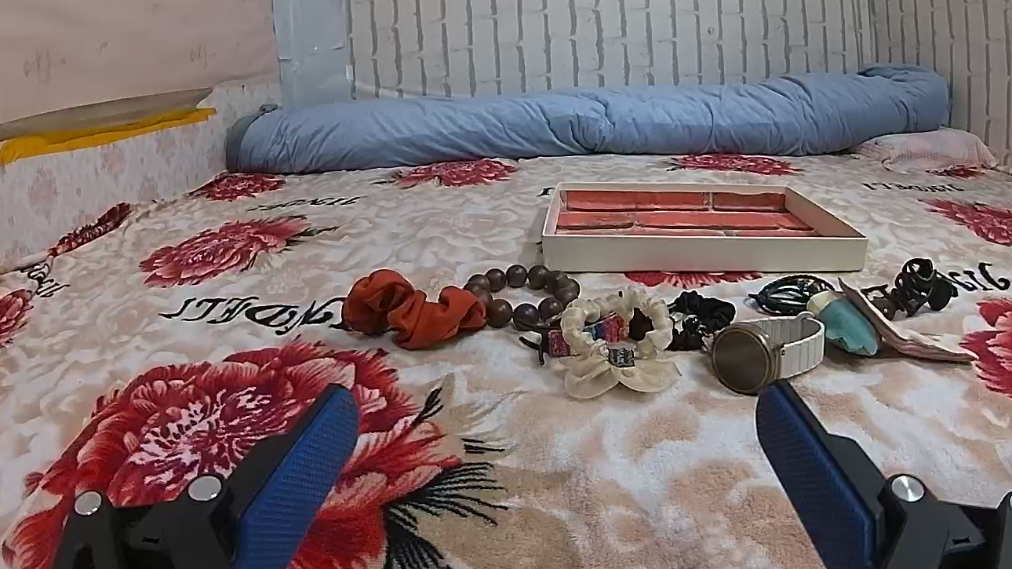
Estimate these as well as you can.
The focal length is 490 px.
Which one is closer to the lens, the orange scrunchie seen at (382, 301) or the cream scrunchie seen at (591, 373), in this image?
The cream scrunchie is closer.

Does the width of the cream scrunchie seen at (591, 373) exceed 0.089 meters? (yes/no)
No

